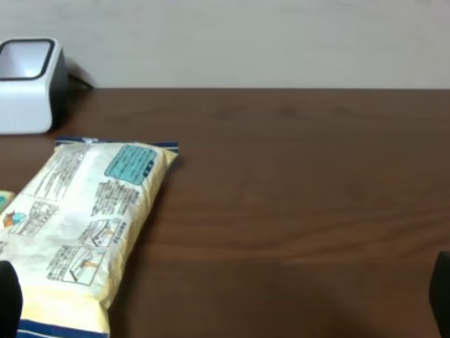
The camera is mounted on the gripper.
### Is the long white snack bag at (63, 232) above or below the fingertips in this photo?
above

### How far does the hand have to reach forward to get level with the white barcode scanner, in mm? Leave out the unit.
380

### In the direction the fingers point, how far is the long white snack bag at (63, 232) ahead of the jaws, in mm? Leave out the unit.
167

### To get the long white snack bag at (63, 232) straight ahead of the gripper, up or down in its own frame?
down

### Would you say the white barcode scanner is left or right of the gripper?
left

